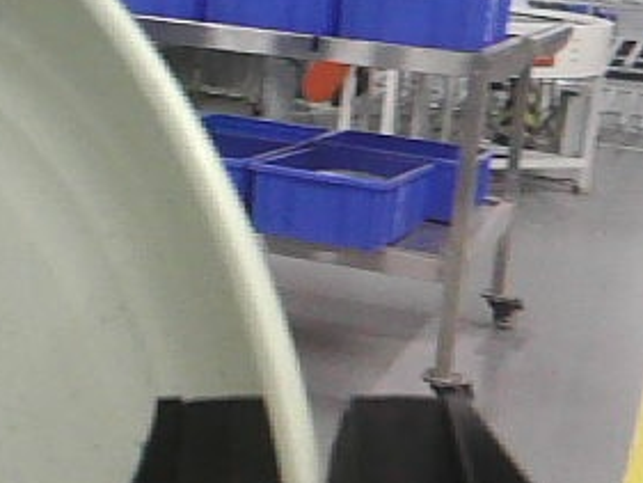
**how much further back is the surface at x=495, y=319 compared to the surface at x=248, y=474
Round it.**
The range offset of the surface at x=495, y=319 beyond the surface at x=248, y=474 is 311cm.

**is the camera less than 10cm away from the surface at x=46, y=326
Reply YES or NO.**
NO.

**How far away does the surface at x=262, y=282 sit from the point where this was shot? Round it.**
The distance from the camera to the surface at x=262, y=282 is 12cm.

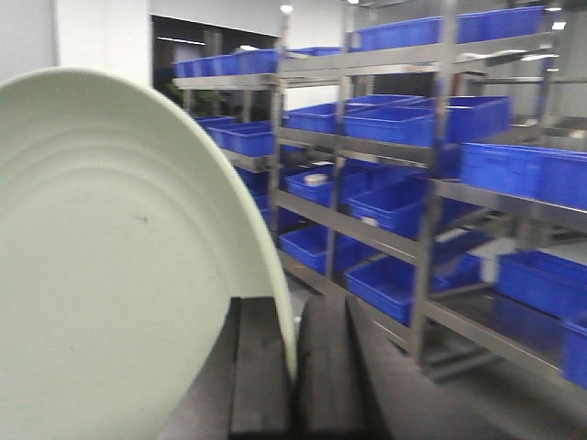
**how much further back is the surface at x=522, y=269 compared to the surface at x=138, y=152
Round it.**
The range offset of the surface at x=522, y=269 beyond the surface at x=138, y=152 is 170cm.

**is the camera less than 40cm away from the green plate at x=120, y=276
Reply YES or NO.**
YES.

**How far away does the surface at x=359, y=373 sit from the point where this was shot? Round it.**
The distance from the camera to the surface at x=359, y=373 is 9cm.

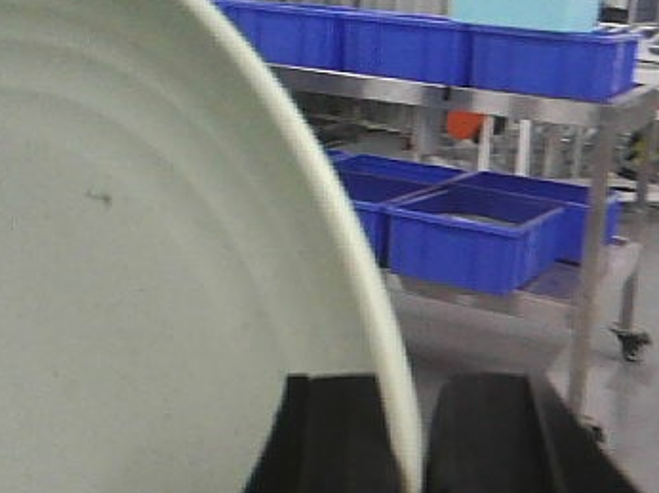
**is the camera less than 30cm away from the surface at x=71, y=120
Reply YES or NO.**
YES.

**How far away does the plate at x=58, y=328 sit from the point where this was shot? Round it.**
The distance from the camera to the plate at x=58, y=328 is 17cm.

